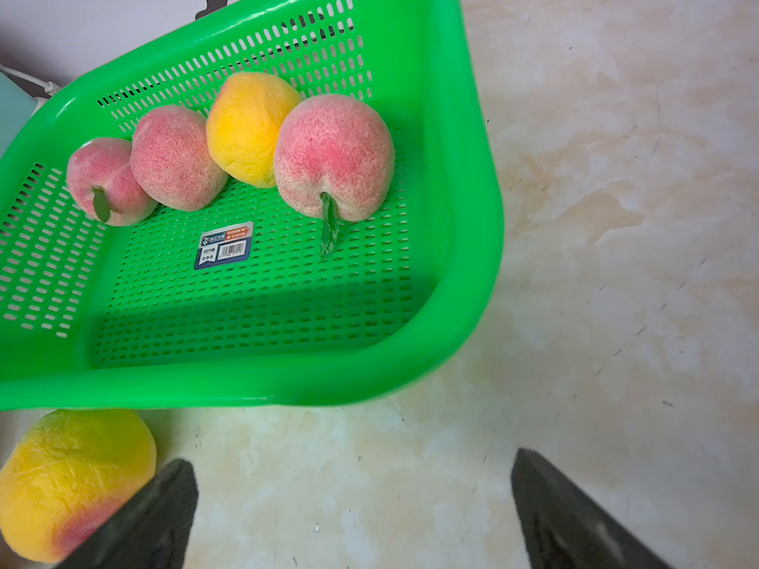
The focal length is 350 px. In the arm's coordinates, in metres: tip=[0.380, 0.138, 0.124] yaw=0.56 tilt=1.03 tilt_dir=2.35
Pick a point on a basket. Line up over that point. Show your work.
Basket: at (188, 393)
Where the gripper would land: (427, 487)
Error right in the picture ~ -0.079 m
Error up in the picture ~ 0.030 m
Picture right, in the arm's axes = (cos(yaw), sin(yaw)) = (cos(0.56), sin(0.56)) = (0.847, 0.531)
Picture up, in the arm's axes = (-sin(yaw), cos(yaw)) = (-0.531, 0.847)
Move = error right * picture right + error up * picture up = -0.079 * (0.847, 0.531) + 0.030 * (-0.531, 0.847) = (-0.083, -0.017) m
Target = tip + move = (0.380, 0.138) + (-0.083, -0.017) = (0.297, 0.121) m
Distance to move = sqrt((-0.083)**2 + (-0.017)**2) = 0.085 m
Lined up to begin with (within 0.02 m)? 0.085 >= 0.02, so no
